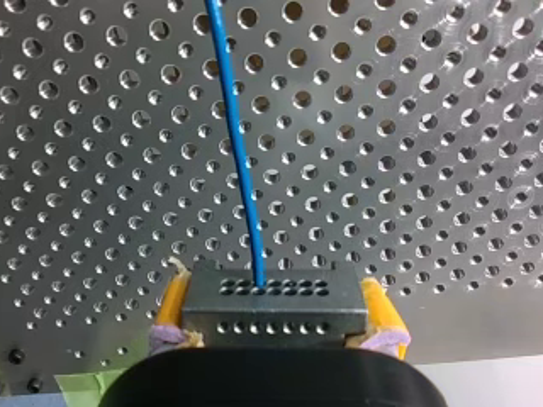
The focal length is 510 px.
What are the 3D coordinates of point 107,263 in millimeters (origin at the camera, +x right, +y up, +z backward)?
(-97, -36, -303)

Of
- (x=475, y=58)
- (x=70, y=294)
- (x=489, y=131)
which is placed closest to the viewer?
(x=475, y=58)

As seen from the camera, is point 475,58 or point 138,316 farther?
point 138,316

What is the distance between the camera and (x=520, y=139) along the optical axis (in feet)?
0.848

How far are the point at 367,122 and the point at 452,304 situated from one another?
0.137 m

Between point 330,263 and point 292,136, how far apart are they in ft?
0.279

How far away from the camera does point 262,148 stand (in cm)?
26.3

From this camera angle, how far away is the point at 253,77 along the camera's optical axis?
0.242 metres

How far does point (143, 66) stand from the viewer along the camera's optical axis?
9.48 inches

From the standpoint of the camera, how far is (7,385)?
1.187 feet

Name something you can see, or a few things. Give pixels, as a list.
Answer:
- connector (272, 321)

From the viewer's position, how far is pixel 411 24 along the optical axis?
0.230m

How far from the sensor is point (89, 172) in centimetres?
27.0

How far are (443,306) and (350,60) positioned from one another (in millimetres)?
168

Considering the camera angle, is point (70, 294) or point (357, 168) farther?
point (70, 294)

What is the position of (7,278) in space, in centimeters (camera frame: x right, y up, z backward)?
(-16.2, -4.6, -31.3)

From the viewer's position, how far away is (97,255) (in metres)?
0.300

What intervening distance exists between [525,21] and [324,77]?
0.090m
